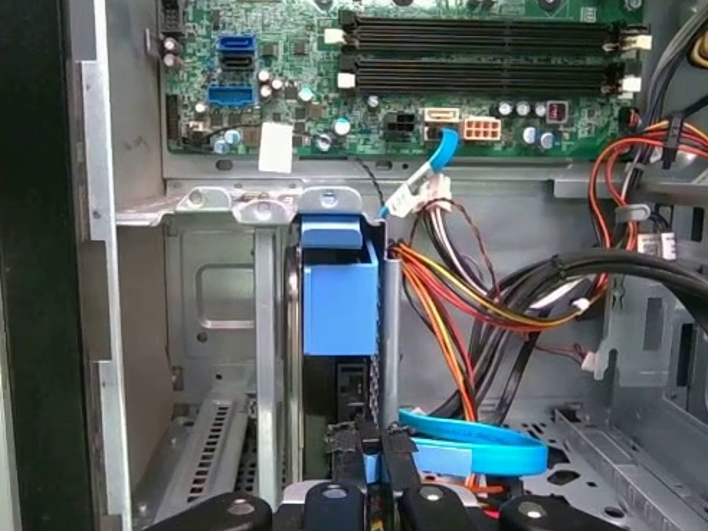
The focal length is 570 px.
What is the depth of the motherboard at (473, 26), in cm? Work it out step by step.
Real span ≈ 23.9 cm
Edge pixels: (160, 25), (644, 27)
Span in pixels = sqrt((644 - 160)^2 + (27 - 25)^2) = 484 px
Depth = focal length * real span / span in pixels = 570 * 23.9 / 484 = 28.1 cm
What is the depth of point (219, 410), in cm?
29.7
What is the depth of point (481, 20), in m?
0.28
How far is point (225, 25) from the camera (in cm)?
28.1
